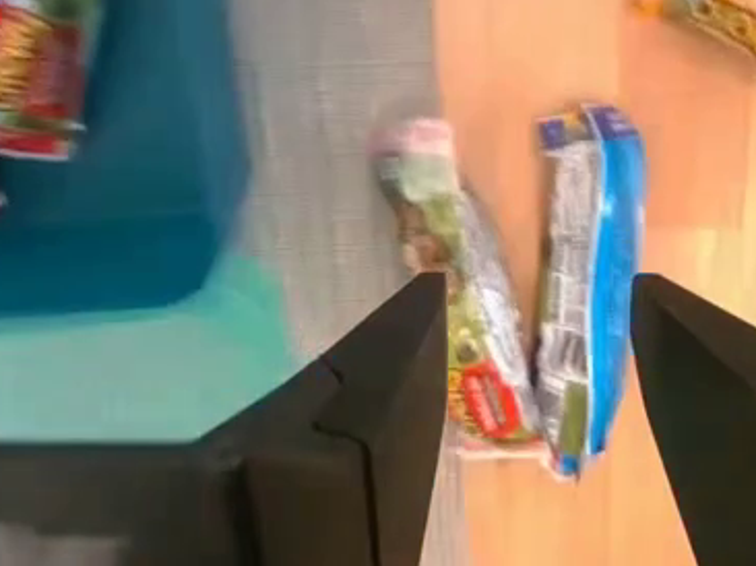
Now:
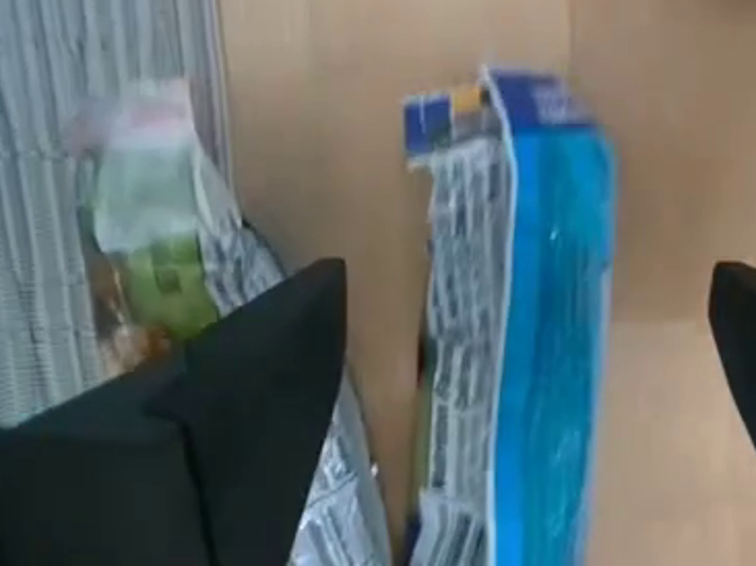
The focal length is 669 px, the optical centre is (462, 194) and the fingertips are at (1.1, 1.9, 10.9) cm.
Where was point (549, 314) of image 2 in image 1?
[616, 227]
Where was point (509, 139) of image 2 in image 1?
[599, 143]
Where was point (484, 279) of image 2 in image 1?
[584, 210]
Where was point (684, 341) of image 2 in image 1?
[686, 236]
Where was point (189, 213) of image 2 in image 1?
[446, 182]
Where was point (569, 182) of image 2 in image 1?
[626, 162]
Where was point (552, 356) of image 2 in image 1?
[617, 247]
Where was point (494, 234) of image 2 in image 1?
[591, 188]
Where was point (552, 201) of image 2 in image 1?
[618, 172]
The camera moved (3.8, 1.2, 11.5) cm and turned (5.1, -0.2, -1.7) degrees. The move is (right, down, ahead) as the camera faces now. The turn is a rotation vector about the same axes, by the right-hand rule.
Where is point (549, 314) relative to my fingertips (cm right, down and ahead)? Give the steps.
In image 1: (616, 227)
Lens distortion: small
Without the rotation = (616, 227) rotated by (-5.1, 0.2, 1.7) degrees = (618, 292)
Parallax in x = 618 - 549 = 69 px
Pixels from centre = 618 - 462 = 156 px
Depth = (focal length * move right - pixels from centre * move ahead) / parallax = (669 * 3.8 - 156 * 11.5) / 69 = (2542.2 - 1794) / 69 = 748.2 / 69 = 10.8 cm
Right of the camera = (x - centre x) * depth / focal length = (549 - 462) * 10.8 / 669 = 1.4 cm
Down from the camera = (y - centre y) * depth / focal length = (314 - 194) * 10.8 / 669 = 1.9 cm
From the fingertips = (right, down, depth) - fingertips = (1.4, 1.9, 10.8) - (1.1, 1.9, 10.9) = (0.3, 0.0, -0.1) cm
If I closed now, would that point be between the fingertips? yes
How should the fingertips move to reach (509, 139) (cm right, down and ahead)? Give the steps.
In image 1: (599, 143)
Lens distortion: small
Without the rotation = (599, 143) rotated by (-5.1, 0.2, 1.7) degrees = (602, 207)
Parallax in x = 602 - 509 = 93 px
Pixels from centre = 602 - 462 = 140 px
Depth = (focal length * move right - pixels from centre * move ahead) / parallax = (669 * 3.8 - 140 * 11.5) / 93 = (2542.2 - 1610) / 93 = 932.2 / 93 = 10.0 cm
Right of the camera = (x - centre x) * depth / focal length = (509 - 462) * 10.0 / 669 = 0.7 cm
Down from the camera = (y - centre y) * depth / focal length = (139 - 194) * 10.0 / 669 = -0.8 cm
From the fingertips = (right, down, depth) - fingertips = (0.7, -0.8, 10.0) - (1.1, 1.9, 10.9) = (-0.4, -2.7, -0.9) cm
If I closed now, would that point be between the fingertips? no
